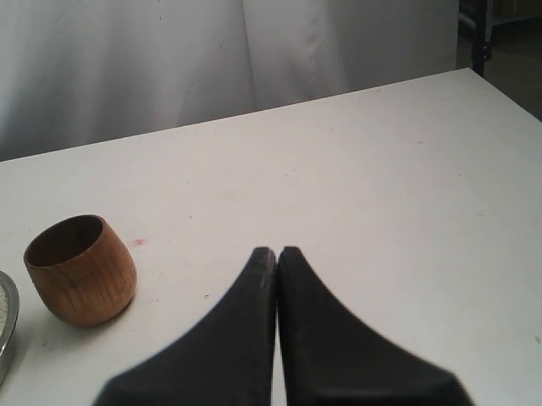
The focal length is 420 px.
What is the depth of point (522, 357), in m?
0.278
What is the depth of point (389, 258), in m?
0.371
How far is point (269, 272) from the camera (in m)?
0.110
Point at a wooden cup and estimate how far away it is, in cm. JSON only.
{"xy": [81, 271], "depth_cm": 32.7}
